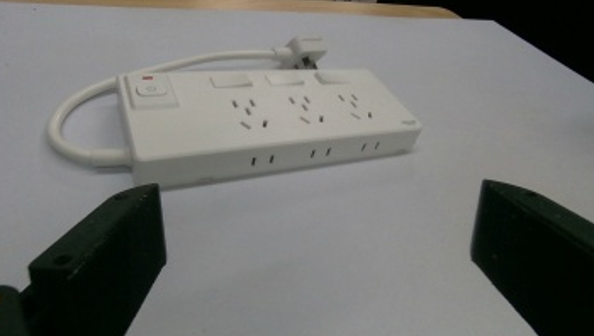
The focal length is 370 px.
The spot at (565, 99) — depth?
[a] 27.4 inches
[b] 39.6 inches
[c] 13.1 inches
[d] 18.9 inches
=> [d] 18.9 inches
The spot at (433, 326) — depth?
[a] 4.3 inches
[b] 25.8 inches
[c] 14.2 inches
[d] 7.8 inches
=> [d] 7.8 inches
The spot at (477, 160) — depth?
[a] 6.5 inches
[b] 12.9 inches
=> [b] 12.9 inches
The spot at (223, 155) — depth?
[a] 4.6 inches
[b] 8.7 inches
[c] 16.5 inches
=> [b] 8.7 inches
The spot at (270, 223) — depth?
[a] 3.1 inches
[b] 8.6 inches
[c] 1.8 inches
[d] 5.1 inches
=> [b] 8.6 inches
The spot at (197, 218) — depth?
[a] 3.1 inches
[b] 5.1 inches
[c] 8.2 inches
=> [c] 8.2 inches
